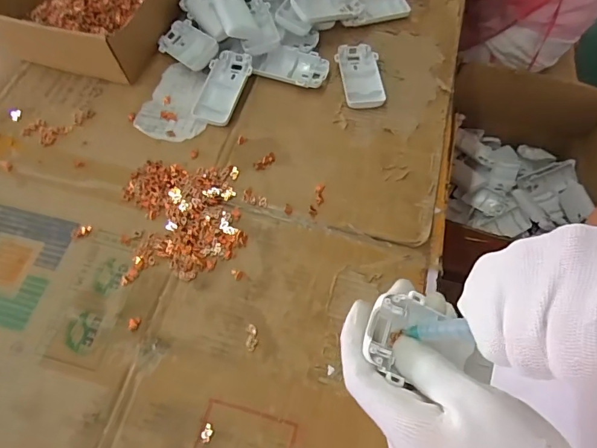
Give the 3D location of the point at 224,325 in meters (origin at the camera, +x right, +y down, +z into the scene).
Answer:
(-0.067, 0.092, 0.388)

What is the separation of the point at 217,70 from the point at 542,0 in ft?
2.021

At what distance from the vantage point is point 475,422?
207 mm

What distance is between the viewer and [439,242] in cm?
42.6

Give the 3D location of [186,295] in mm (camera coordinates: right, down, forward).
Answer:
(-104, 67, 399)

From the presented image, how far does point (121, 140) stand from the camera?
19.03 inches

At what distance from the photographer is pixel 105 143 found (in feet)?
1.580

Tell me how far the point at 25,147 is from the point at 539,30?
867 mm

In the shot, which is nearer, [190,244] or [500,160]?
[190,244]

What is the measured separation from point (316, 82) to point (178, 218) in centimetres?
22.2

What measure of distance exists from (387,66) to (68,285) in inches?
16.98

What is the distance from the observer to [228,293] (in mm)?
400

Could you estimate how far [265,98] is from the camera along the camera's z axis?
19.53 inches

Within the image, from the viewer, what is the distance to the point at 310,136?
18.88 inches

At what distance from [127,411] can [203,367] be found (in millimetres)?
70

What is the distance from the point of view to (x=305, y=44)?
52.5 centimetres

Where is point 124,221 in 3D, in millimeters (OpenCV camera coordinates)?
(-177, -3, 434)

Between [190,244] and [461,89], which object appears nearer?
[190,244]

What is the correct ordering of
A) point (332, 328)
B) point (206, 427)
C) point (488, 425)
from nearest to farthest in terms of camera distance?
point (488, 425) → point (206, 427) → point (332, 328)

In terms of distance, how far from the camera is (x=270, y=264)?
0.413m

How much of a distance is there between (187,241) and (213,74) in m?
0.208

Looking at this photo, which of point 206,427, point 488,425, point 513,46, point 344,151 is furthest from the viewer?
point 513,46
